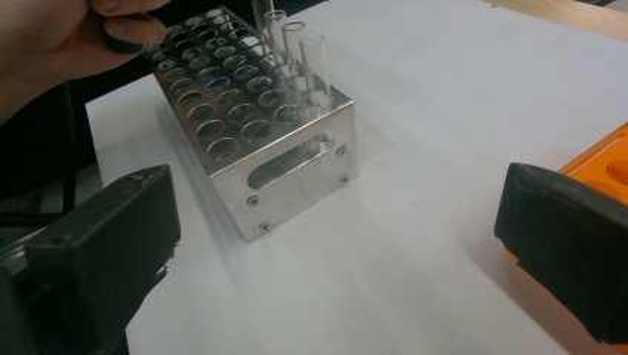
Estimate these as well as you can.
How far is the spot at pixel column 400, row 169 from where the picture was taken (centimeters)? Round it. 26 centimeters.
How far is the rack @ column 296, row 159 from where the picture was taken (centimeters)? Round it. 22 centimeters.
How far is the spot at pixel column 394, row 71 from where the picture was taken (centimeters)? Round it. 34 centimeters.
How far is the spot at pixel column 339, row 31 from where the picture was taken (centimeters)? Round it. 42 centimeters.
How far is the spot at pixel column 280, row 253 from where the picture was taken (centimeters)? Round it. 23 centimeters.
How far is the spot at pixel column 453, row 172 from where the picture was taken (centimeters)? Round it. 25 centimeters.
